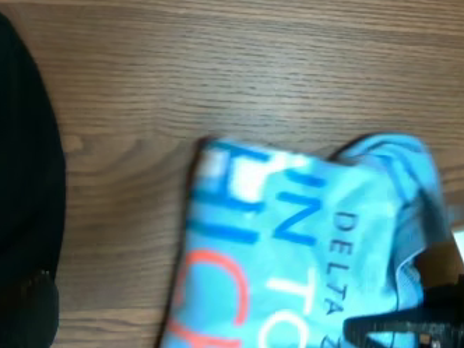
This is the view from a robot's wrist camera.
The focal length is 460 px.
**Question:** can u tell if the cloth located at (310,228) is left or right of gripper
(a) left (b) right
**Answer:** (b) right

**Question:** Moving forward 30 centimetres along where it's aimed, does the hand stay short of the cloth located at (310,228)?
(a) No (b) Yes
**Answer:** (a) No

